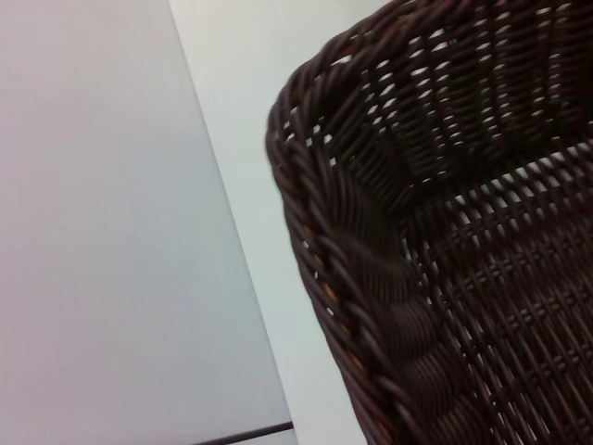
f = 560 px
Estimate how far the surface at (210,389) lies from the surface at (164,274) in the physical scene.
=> I'd say 7.0 cm.
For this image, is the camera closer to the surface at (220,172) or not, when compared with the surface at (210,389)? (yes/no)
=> No.
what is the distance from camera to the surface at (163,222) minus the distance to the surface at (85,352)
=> 8.4 cm more distance.
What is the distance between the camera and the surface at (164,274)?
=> Approximately 32.7 cm.
